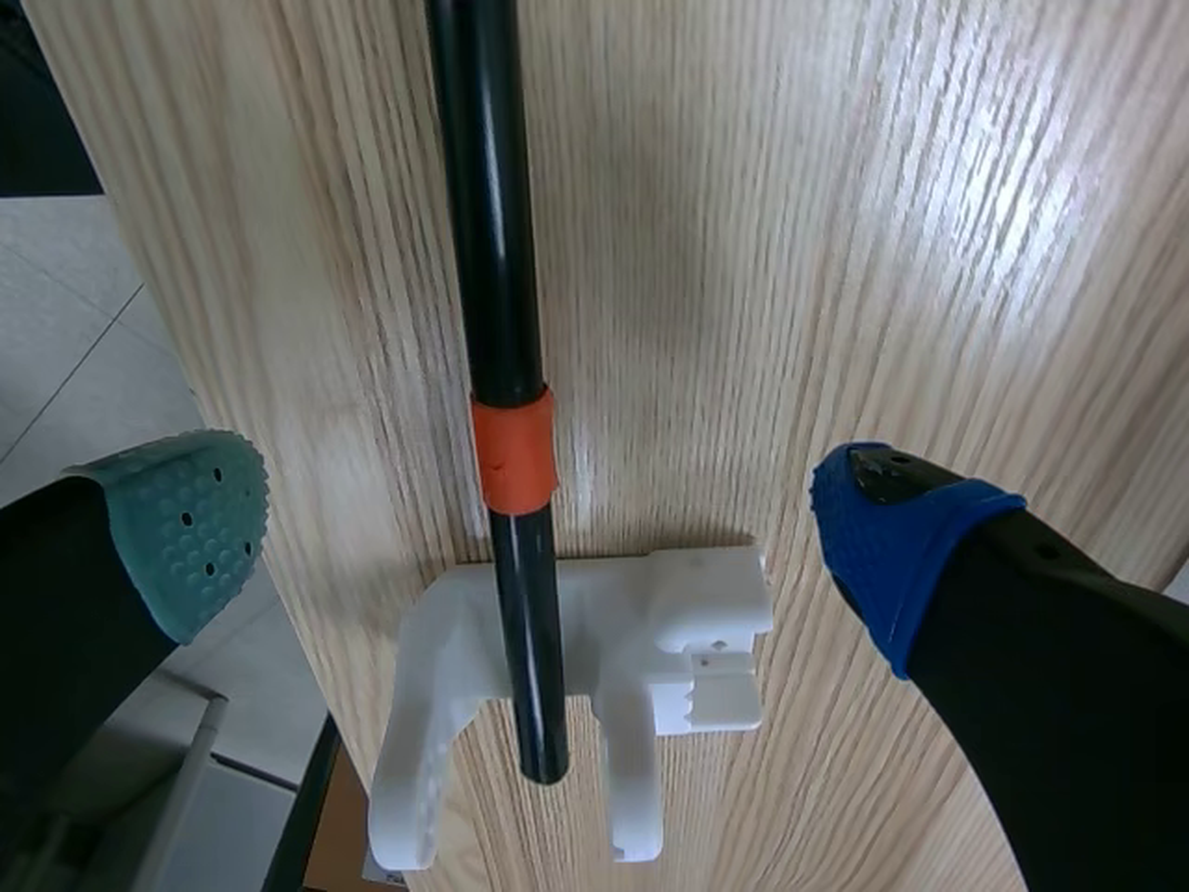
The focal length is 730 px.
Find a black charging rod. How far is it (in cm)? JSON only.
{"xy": [485, 279], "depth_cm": 10.1}
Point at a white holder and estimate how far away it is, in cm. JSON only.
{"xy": [634, 762], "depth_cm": 13.9}
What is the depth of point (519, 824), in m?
0.260
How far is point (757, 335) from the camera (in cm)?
13.7
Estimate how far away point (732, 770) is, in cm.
23.8
